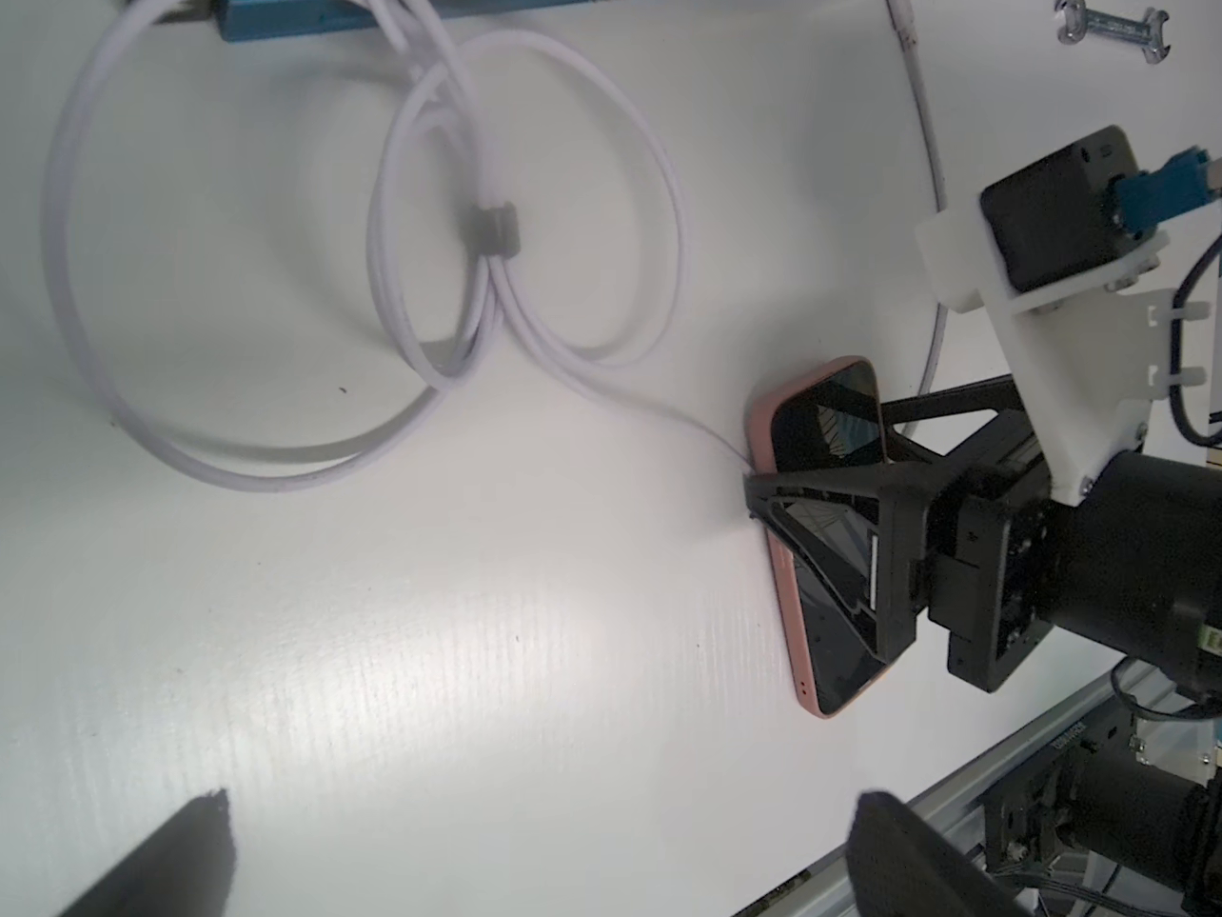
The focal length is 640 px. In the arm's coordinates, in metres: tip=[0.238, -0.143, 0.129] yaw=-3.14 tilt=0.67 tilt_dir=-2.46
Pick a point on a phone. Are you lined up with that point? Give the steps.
Phone: at (828, 423)
Going straight down, the gripper lands at: (340, 612)
Gap right in the image ≈ 0.209 m
Gap up in the image ≈ 0.052 m
Image right, in the arm's axes = (cos(yaw), sin(yaw)) = (cos(-3.14), sin(-3.14)) = (-1.000, -0.002)
Image up, in the arm's axes = (-sin(yaw), cos(yaw)) = (0.002, -1.000)
Move = gap right × image right + gap up × image up = 0.209 × (-1.000, -0.002) + 0.052 × (0.002, -1.000) = (-0.209, -0.052) m
Goal = tip + move = (0.238, -0.143) + (-0.209, -0.052) = (0.029, -0.195) m
Distance to move = √((-0.209)² + (-0.052)²) = 0.215 m
Lined up (within 0.02 m)? 0.215 ≥ 0.02, so no
